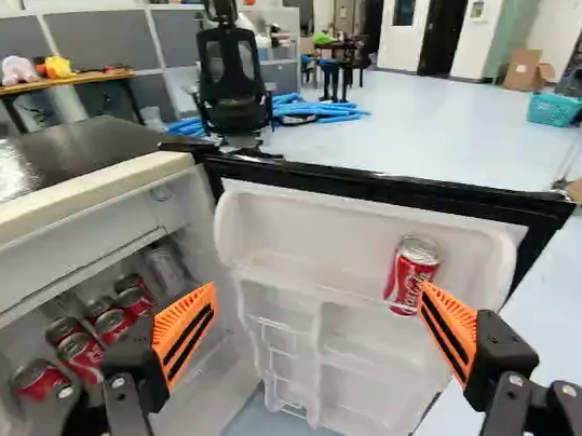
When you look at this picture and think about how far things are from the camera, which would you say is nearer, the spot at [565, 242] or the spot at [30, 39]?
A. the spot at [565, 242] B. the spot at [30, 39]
A
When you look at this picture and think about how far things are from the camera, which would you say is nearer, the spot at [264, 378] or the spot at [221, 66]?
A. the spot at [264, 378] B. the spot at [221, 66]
A
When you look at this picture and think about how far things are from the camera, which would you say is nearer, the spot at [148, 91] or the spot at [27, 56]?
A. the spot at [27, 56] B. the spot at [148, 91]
A
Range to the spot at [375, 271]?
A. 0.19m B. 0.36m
B
